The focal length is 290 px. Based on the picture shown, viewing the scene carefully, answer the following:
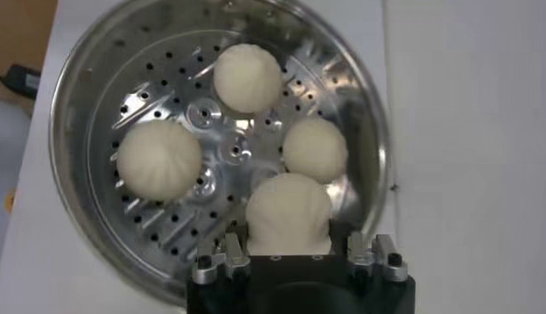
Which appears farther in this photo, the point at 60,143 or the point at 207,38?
the point at 207,38

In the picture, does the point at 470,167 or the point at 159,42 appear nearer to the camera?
the point at 159,42

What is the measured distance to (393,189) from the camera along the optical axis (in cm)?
54.2

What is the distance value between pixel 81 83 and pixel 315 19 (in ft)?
0.74

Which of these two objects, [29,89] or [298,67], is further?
[29,89]

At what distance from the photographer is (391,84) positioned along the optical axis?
0.60 meters

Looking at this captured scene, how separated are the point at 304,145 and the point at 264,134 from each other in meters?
0.05

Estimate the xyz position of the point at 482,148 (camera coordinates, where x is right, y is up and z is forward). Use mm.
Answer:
(364, 14, 492)

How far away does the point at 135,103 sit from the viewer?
0.964 ft

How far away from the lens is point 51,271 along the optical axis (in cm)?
36.1

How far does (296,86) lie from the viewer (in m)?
0.35

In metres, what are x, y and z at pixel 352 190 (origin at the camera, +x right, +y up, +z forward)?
(0.089, -0.037, 0.318)

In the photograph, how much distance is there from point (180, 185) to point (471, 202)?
0.48 metres

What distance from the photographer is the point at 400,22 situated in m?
0.61

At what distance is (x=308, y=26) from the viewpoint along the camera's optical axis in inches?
12.03

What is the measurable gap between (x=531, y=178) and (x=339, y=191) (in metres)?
0.41

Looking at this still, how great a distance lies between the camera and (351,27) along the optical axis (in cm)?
60.4

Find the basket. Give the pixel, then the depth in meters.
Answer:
[90, 101], 0.263 meters
